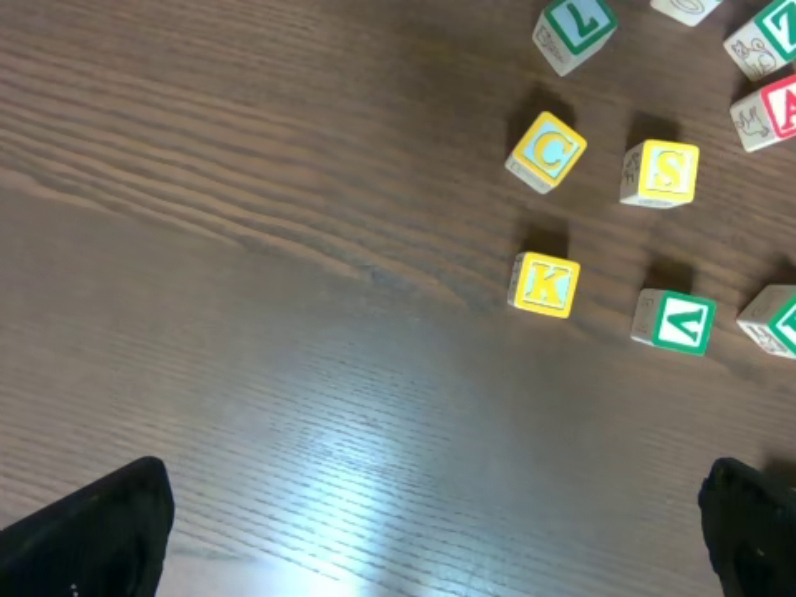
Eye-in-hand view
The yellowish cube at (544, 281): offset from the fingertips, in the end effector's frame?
right by 60 mm, then down by 45 mm, then forward by 190 mm
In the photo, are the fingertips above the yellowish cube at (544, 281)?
no
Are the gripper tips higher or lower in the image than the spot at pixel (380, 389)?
lower
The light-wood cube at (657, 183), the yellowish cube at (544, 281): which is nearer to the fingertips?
the yellowish cube
